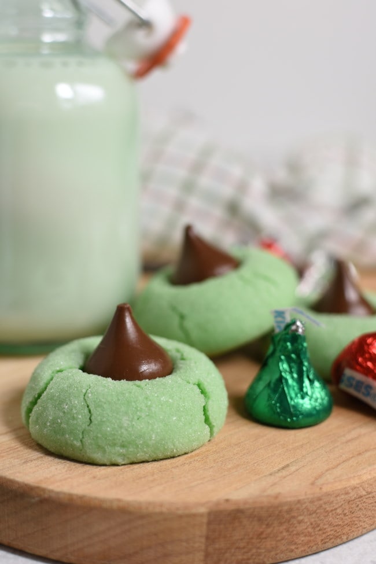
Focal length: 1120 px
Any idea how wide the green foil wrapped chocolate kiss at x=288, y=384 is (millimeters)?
20 mm
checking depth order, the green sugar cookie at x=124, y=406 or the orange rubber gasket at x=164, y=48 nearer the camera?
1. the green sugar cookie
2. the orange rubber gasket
1. the green sugar cookie
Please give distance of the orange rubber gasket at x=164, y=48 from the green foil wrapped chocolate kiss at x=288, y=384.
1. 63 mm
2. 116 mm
2. 116 mm
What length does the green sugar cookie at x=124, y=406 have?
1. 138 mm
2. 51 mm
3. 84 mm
2. 51 mm
